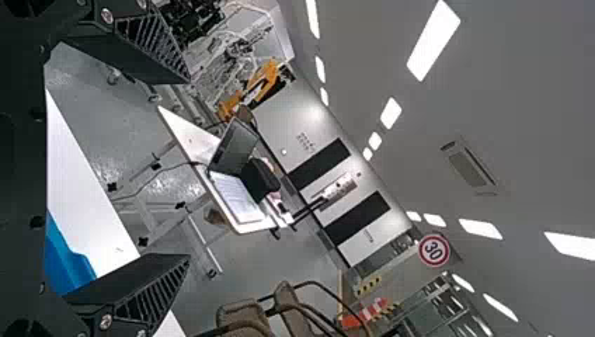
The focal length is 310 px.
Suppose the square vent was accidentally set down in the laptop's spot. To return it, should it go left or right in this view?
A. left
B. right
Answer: B.
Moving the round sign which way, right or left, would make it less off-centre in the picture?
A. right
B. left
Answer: B.
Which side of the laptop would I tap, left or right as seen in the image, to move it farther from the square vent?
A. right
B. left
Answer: A.
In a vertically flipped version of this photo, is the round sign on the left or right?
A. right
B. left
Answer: A.
